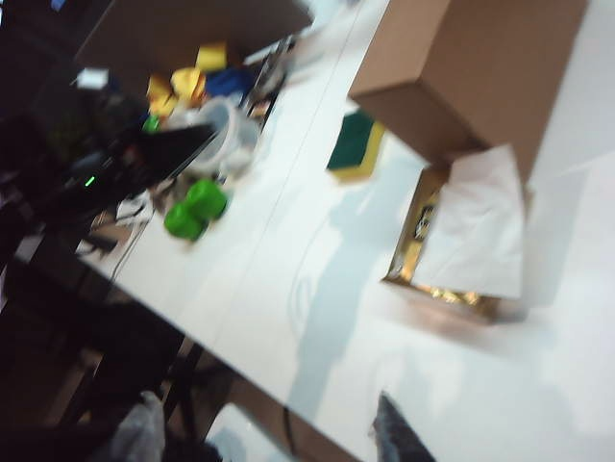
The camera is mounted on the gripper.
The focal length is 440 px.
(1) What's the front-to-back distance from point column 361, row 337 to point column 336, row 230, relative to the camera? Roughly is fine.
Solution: 0.12 m
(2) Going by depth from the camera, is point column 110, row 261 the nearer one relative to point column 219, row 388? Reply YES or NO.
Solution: YES
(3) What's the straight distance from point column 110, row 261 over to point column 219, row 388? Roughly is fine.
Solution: 0.99 m
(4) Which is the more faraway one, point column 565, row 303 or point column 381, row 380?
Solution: Point column 381, row 380
